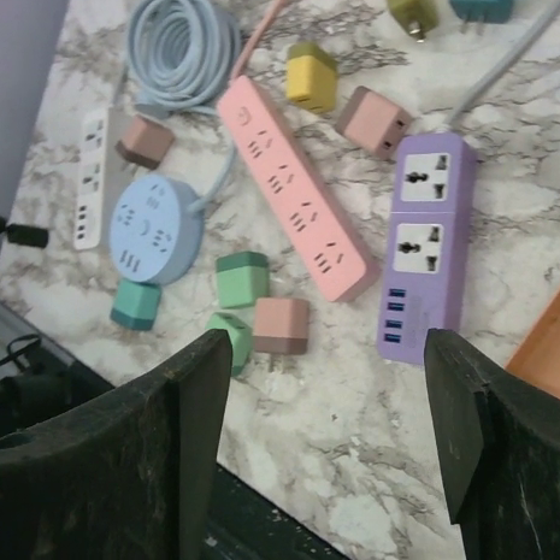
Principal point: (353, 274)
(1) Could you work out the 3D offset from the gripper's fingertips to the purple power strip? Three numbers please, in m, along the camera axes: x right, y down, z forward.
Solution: (0.064, -0.099, 0.208)
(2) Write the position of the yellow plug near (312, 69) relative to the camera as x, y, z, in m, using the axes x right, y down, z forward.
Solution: (-0.032, -0.164, 0.415)
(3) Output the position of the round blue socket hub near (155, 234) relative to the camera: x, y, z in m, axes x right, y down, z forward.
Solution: (-0.191, -0.039, 0.505)
